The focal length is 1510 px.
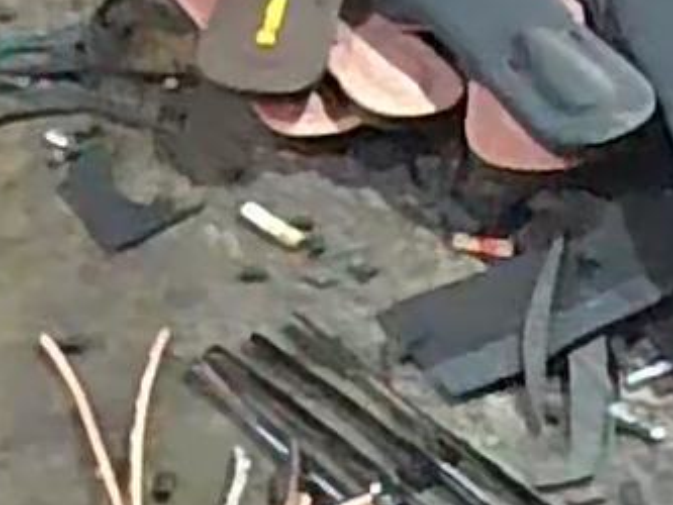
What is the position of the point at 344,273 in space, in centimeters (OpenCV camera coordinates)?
(0.4, 1.1, 79.9)

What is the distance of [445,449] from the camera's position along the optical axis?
728 millimetres

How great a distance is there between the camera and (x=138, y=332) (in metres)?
0.764

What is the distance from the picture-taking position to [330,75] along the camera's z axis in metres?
0.865

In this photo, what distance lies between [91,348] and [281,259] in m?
0.115

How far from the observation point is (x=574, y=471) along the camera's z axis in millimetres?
726

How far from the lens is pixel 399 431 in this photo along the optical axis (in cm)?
73.2

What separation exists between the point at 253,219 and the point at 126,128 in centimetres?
9.8

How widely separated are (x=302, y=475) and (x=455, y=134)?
0.781 ft

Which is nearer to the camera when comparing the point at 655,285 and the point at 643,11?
the point at 655,285

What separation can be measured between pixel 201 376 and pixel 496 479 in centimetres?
15.3

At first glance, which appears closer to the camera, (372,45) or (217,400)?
(217,400)

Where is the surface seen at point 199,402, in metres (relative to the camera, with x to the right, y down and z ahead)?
(-0.067, 0.074, 0.735)

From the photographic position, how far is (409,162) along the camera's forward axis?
0.847 meters

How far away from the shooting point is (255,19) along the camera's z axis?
87.6 cm

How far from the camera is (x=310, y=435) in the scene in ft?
2.378

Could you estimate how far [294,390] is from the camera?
29.32 inches

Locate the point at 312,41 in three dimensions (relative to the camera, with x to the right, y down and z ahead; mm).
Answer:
(-14, -121, 870)

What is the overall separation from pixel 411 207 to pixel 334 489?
0.191 meters

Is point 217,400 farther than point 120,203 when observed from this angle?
No

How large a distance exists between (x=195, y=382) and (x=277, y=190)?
0.140 meters
